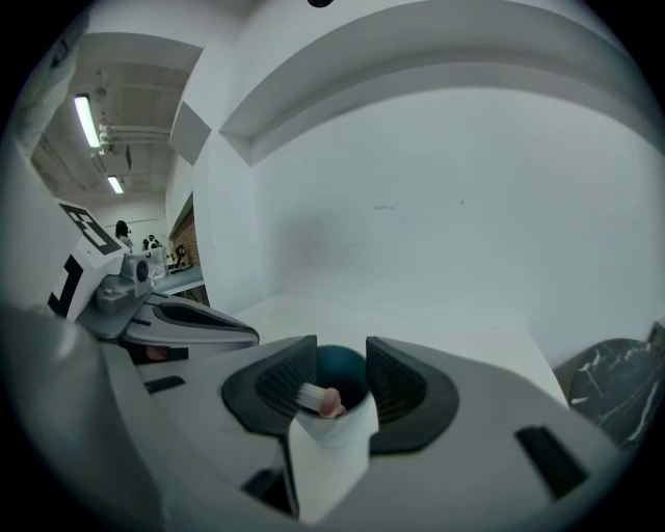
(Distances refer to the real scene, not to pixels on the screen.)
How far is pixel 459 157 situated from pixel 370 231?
257 mm

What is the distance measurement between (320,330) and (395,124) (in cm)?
52.6

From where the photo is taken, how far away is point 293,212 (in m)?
0.503

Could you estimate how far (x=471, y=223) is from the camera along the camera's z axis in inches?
9.79

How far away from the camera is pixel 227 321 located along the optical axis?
12.8cm

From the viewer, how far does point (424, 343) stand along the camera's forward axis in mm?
292

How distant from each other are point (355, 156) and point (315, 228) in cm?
23.1

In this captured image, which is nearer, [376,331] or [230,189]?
[376,331]

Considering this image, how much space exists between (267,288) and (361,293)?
46.3 centimetres

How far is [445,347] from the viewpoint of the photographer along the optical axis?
26.7 cm

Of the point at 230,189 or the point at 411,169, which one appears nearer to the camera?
the point at 411,169

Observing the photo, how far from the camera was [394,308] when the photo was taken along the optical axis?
1.275 feet

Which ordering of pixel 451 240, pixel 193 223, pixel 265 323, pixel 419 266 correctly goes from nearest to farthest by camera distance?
pixel 451 240 < pixel 419 266 < pixel 265 323 < pixel 193 223

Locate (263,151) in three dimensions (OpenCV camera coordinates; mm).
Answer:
(-278, -437, 518)

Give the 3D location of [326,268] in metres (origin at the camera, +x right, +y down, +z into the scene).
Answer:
(-0.020, 0.023, 0.481)

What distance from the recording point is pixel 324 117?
14.00 inches

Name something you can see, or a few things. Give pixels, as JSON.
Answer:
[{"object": "toothbrush", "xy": [320, 397]}]

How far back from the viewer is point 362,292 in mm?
432
